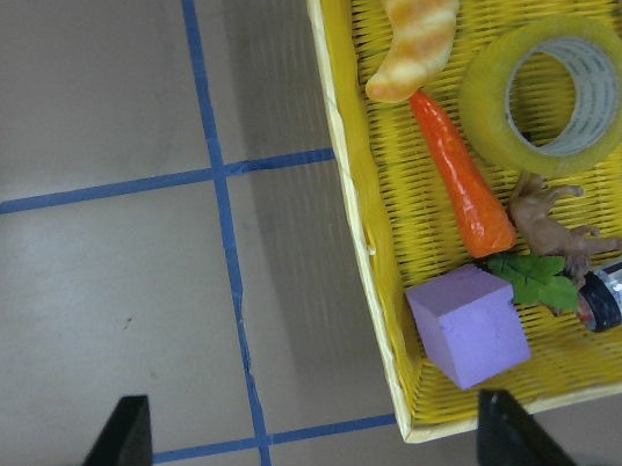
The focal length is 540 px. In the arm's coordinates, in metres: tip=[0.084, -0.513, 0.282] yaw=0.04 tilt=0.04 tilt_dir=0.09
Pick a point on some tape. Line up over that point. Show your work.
Tape: at (599, 64)
Going straight down, the gripper lands at: (272, 247)
Offset right in the picture ~ 0.231 m
Offset up in the picture ~ 0.134 m
Picture right, in the arm's axes = (cos(yaw), sin(yaw)) = (cos(0.04), sin(0.04)) = (0.999, 0.040)
Picture up, in the arm's axes = (-sin(yaw), cos(yaw)) = (-0.040, 0.999)
Move = offset right * picture right + offset up * picture up = 0.231 * (0.999, 0.040) + 0.134 * (-0.040, 0.999) = (0.225, 0.143) m
New position = tip + move = (0.084, -0.513) + (0.225, 0.143) = (0.309, -0.370) m
Distance to move = sqrt(0.225**2 + 0.143**2) = 0.267 m
Already lined up (within 0.02 m)? 0.267 >= 0.02, so no
